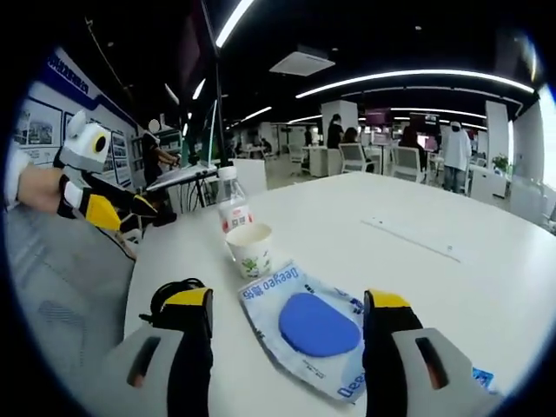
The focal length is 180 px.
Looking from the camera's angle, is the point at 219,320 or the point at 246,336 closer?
the point at 246,336

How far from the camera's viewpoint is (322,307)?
0.689 ft

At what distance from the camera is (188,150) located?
1.439 m

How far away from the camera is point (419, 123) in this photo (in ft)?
7.091

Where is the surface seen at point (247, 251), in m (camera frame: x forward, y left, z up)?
(0.251, 0.054, -0.057)

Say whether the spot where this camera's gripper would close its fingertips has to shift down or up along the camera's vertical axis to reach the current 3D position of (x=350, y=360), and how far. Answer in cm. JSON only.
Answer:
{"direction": "down", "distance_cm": 10.0}

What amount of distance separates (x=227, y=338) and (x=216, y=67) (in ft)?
3.019

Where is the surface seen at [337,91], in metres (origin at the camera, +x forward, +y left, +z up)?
(4.560, -1.570, 3.638)

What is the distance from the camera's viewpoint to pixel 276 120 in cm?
531.2

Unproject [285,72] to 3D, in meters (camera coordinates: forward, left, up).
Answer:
(2.889, 0.008, 2.762)

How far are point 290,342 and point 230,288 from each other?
141 mm

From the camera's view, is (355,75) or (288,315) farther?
(355,75)

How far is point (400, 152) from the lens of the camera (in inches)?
79.07

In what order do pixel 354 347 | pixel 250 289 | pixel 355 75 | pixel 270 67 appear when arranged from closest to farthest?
1. pixel 354 347
2. pixel 250 289
3. pixel 270 67
4. pixel 355 75

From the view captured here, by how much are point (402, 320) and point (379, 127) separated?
3.623m

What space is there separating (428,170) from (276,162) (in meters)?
4.061

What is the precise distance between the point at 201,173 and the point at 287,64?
10.425 feet

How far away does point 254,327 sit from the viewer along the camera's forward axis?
0.617ft

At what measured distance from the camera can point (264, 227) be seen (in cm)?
29.9

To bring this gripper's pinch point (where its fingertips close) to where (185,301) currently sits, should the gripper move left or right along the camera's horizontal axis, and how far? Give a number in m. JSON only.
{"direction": "left", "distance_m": 0.066}

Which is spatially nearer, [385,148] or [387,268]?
[387,268]

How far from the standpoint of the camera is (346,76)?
3.271m

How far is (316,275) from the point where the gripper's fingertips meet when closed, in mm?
172

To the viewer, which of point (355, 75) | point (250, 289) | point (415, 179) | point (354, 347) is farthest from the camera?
point (355, 75)

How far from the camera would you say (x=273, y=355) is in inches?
6.26

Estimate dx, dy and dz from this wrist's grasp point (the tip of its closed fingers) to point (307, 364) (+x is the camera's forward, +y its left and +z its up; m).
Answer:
(0.011, -0.012, -0.102)

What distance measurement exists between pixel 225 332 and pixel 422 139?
11.106 feet
